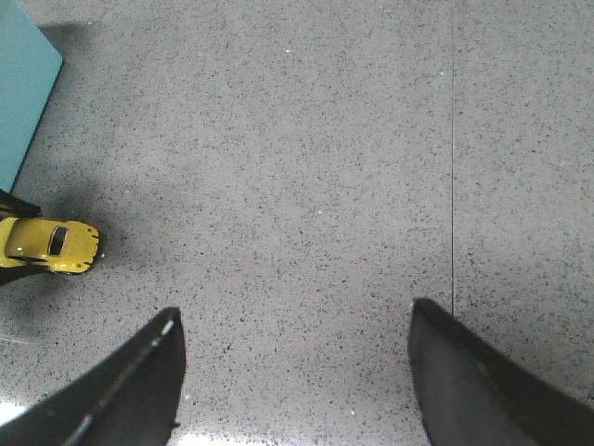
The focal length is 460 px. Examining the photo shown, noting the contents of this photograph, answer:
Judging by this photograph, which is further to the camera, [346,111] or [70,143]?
[70,143]

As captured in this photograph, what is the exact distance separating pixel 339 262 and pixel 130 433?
290 mm

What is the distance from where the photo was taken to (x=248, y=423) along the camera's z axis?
0.334 metres

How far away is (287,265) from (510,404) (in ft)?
0.999

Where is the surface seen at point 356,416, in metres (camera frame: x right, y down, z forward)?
(0.043, 0.142, 0.319)

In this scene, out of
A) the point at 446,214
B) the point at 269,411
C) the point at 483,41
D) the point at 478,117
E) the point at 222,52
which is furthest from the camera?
the point at 222,52

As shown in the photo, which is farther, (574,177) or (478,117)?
(478,117)

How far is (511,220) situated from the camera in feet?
1.129

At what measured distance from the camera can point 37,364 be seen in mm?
391

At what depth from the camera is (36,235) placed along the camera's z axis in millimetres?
394

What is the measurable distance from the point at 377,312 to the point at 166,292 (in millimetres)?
176

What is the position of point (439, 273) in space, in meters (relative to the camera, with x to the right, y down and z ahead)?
(0.108, 0.046, 0.342)

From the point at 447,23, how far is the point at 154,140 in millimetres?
299

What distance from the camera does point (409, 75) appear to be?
0.413 m

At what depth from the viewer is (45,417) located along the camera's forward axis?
2.72 inches

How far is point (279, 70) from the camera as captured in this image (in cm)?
45.0

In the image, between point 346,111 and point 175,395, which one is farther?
point 346,111

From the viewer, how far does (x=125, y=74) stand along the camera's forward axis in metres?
0.496

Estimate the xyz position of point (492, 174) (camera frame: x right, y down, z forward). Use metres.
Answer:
(0.155, -0.030, 0.361)

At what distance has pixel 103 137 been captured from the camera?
18.48 inches

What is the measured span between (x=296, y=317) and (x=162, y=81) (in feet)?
0.944

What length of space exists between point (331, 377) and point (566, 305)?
169 millimetres

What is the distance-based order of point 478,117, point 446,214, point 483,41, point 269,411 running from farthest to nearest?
point 483,41, point 478,117, point 446,214, point 269,411
